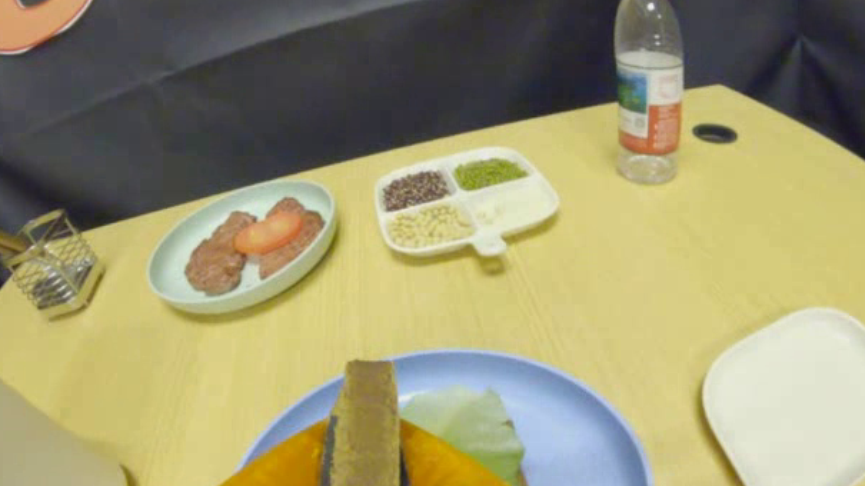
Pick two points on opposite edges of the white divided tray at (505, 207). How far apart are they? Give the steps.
True size ≈ 16.7 cm
Edges: (378, 223), (552, 188)
Size in the image = √((552 − 378)² + (223 − 188)²) = 177 px
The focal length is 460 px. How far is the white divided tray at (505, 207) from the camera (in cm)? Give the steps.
Depth = focal length × true size ÷ size in the image = 460 × 16.7 ÷ 177 = 43.4 cm
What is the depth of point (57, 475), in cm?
15.6
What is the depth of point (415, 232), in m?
0.402
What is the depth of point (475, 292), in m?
0.336
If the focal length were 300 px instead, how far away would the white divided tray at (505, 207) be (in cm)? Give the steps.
Depth = focal length × true size ÷ size in the image = 300 × 16.7 ÷ 177 = 28.3 cm
